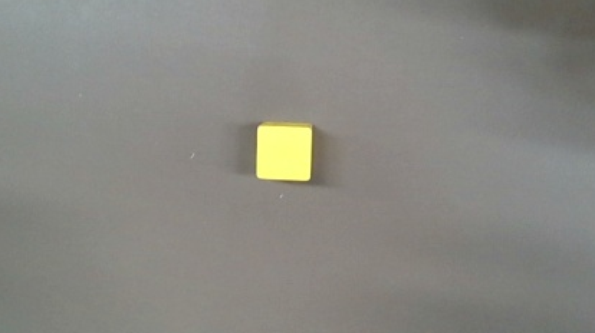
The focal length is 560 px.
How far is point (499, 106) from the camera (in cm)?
53.3
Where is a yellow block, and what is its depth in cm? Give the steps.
Pixel: (285, 144)
Edges: (283, 180), (285, 123)
Size in the image = sqrt((285 - 283)^2 + (180 - 123)^2) = 57 px
Real size: about 5.3 cm
Distance = focal length * real size / size in the image = 560 * 5.3 / 57 = 52.1 cm
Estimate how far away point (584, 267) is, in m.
0.549
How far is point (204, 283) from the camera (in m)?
0.589
